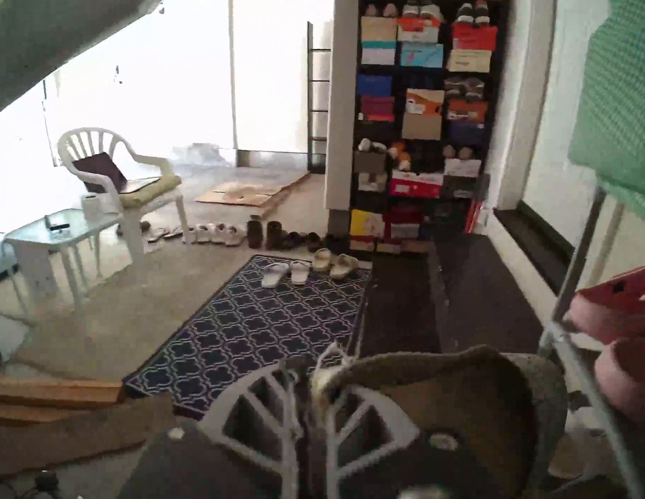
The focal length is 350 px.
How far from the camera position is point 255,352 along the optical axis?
4.350ft

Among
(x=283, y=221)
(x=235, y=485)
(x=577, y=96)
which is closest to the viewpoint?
(x=235, y=485)

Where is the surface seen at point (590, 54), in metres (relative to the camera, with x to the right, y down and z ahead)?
(0.222, -0.164, 0.250)

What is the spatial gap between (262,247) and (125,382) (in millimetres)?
1339

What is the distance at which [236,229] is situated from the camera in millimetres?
2400

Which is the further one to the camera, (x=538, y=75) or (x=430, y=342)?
(x=538, y=75)

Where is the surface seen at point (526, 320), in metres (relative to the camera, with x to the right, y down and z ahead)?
(0.629, 0.212, 1.016)

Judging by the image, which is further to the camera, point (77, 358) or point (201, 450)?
point (77, 358)

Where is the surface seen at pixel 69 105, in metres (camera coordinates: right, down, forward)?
(-3.975, -2.342, 4.896)

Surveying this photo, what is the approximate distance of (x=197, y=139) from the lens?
189.07 inches

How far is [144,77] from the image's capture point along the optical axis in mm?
4651

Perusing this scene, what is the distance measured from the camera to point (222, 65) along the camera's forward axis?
433.9cm

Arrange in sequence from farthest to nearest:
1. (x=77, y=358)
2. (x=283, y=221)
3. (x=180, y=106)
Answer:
(x=180, y=106), (x=283, y=221), (x=77, y=358)

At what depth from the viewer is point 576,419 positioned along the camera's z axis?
0.306m

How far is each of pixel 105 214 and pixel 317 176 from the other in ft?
9.748

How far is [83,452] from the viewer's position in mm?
832

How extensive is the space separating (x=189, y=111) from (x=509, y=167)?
4.462m

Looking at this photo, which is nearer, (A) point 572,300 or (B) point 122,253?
(A) point 572,300

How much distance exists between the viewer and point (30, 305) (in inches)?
60.30

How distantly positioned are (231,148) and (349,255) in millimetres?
3264

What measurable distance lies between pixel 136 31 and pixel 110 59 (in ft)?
2.045

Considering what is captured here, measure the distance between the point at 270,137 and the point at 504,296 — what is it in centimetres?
396.1

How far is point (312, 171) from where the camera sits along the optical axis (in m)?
4.383
